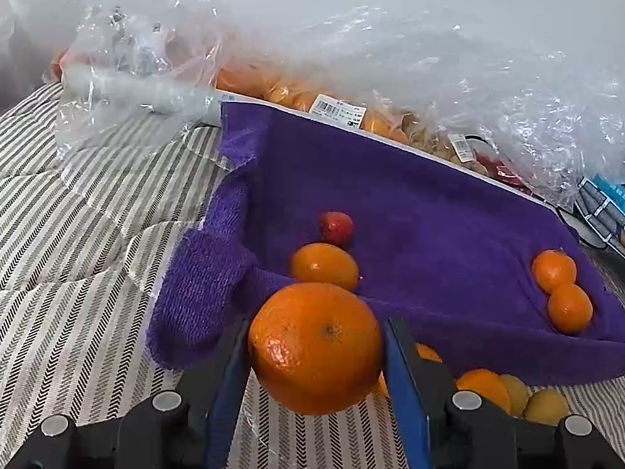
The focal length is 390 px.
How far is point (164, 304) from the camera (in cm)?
14.1
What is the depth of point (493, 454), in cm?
5.8
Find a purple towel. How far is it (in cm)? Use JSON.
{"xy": [445, 248], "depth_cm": 29.5}
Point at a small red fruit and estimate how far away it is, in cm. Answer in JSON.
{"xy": [333, 225], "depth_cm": 24.2}
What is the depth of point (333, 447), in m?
0.148
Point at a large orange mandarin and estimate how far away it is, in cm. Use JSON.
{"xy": [316, 353], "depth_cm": 10.1}
